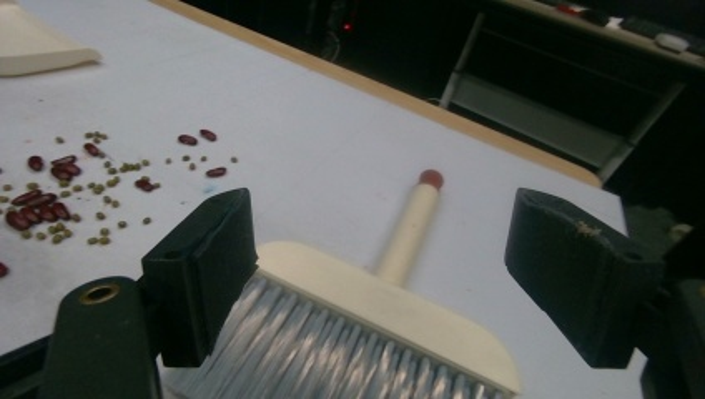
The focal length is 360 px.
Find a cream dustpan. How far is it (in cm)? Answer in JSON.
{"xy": [55, 55], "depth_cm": 33.6}
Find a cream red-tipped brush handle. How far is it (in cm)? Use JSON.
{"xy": [399, 253], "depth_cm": 26.2}
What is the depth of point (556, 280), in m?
0.08
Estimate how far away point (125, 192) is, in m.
0.25
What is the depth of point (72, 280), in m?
0.19
